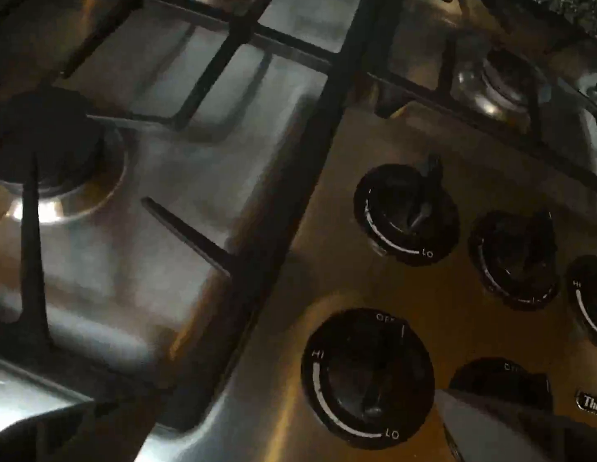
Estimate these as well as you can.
Can you see whether the spot at pixel <552, 140> or the spot at pixel <196, 356> is farther from the camera?
(A) the spot at pixel <552, 140>
(B) the spot at pixel <196, 356>
A
Can you see whether the spot at pixel <97, 354> or the spot at pixel <276, 58> is farther from the camera?
(A) the spot at pixel <97, 354>
(B) the spot at pixel <276, 58>
B
Can you see whether the spot at pixel <268, 36> or the spot at pixel <256, 317> is farther from the camera?
(A) the spot at pixel <268, 36>
(B) the spot at pixel <256, 317>
A
Tell me the distance from the viewpoint to the spot at pixel <381, 151>.
(A) 132 millimeters
(B) 67 millimeters
(C) 262 millimeters
C
What distance is there between the spot at pixel <196, 356> and the spot at pixel <268, 36>?
(A) 29 millimeters
(B) 107 millimeters
(C) 56 millimeters
(D) 204 millimeters
D
